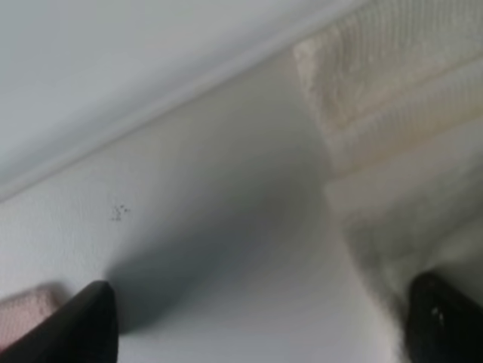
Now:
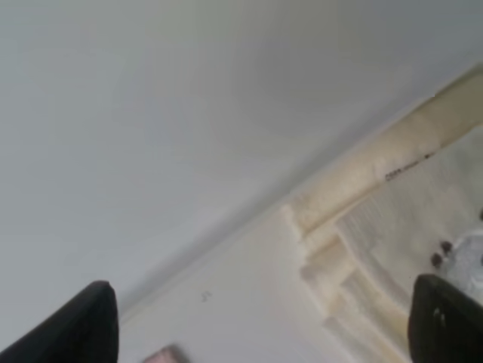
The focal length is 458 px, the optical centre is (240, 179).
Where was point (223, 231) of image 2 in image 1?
[166, 95]
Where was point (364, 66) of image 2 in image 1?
out of view
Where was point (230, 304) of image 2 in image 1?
[165, 231]
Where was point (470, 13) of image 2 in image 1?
out of view
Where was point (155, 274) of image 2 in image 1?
[33, 155]
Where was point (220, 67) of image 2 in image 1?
out of view
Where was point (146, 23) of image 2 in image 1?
out of view
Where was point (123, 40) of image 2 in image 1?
out of view
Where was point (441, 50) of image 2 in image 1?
out of view
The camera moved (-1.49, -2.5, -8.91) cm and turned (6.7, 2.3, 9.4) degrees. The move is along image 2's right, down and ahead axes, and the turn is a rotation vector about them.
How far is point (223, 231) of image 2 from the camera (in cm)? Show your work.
In image 1: (166, 95)
Lens distortion: small
Without the rotation = (166, 95) rotated by (-6.7, -2.3, -9.4) degrees = (140, 163)
Parallax in x = 140 − 223 = -83 px
Pixels from centre = 140 − 240 = -100 px
Depth = (focal length × move right − pixels from centre × move ahead) ÷ parallax = (458 × (-1.49) − (-100) × (-8.91)) ÷ (-83) = (-682.42 − 891) ÷ (-83) = -1573.42 ÷ (-83) = 19.0 cm
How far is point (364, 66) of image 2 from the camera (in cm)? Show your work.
In image 1: out of view, so can't triangulate
Estimated depth ≈ 18.5 cm
